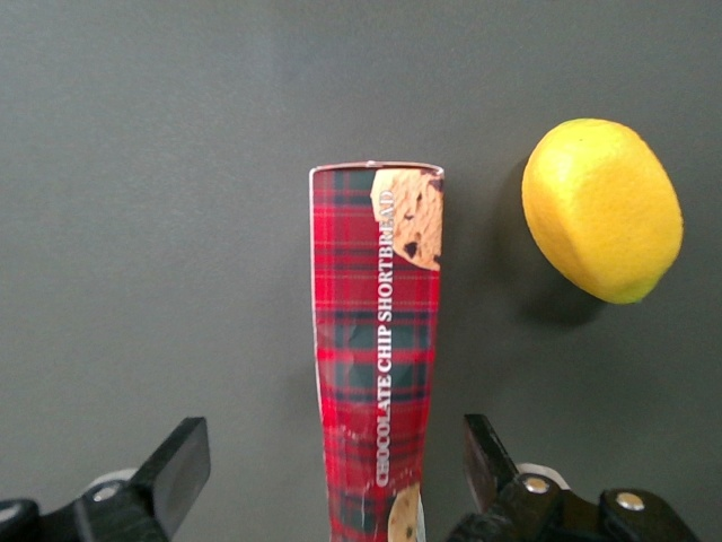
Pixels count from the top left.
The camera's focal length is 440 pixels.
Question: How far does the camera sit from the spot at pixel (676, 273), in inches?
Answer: It's roughly 8.6in from the lens.

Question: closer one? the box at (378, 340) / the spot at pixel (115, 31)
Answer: The box at (378, 340) is closest.

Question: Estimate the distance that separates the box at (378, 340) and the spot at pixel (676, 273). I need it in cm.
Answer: Looks like 17.9cm.

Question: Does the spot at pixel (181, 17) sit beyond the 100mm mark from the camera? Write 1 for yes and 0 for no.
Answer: 1

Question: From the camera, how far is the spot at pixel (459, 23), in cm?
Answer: 20.1cm or so.

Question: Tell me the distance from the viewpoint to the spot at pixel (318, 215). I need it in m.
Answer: It's about 0.126m away.

